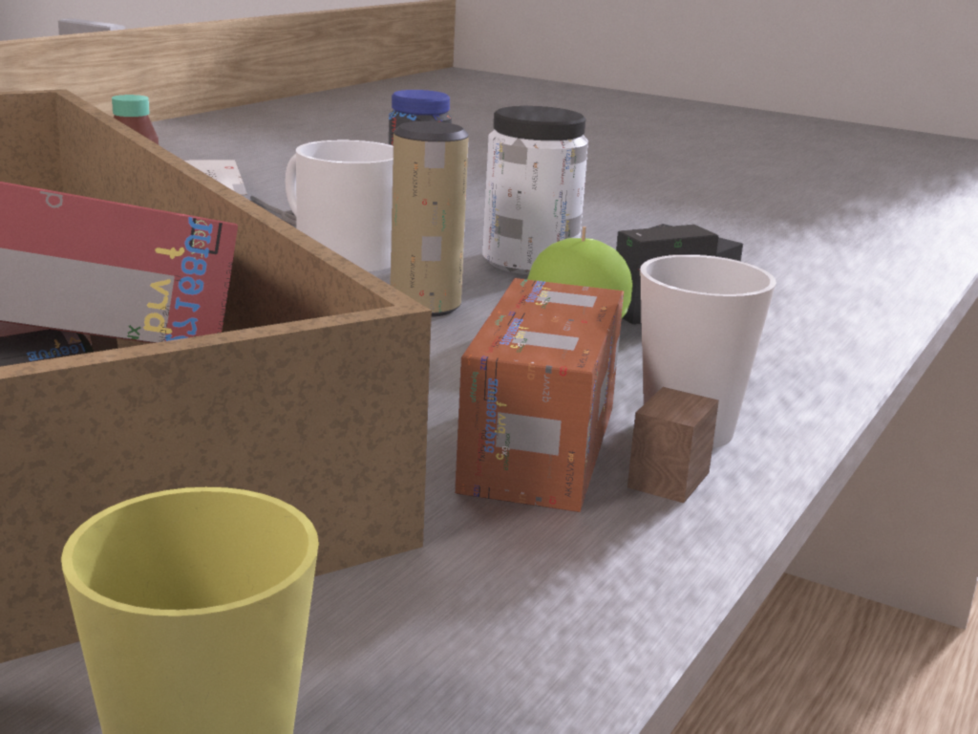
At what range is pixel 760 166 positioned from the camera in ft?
4.685

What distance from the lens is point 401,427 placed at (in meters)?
0.545

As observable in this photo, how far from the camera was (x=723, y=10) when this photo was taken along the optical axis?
179.6cm

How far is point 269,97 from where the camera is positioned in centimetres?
166.8

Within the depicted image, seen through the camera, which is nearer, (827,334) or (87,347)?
(87,347)

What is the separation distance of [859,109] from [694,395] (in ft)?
4.026

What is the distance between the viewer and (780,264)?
1.053 m

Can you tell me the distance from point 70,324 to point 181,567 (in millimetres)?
161

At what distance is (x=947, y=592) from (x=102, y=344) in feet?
5.114

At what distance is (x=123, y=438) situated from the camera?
1.551 feet

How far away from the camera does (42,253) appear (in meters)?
0.520

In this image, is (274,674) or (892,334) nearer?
(274,674)

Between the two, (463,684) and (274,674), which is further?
(463,684)

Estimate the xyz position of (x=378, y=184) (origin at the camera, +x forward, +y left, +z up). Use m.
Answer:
(0.950, 0.087, 0.143)

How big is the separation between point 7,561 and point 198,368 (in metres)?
0.103

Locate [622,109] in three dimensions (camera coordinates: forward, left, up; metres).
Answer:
(1.749, -0.194, 0.374)

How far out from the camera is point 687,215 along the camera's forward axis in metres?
1.195
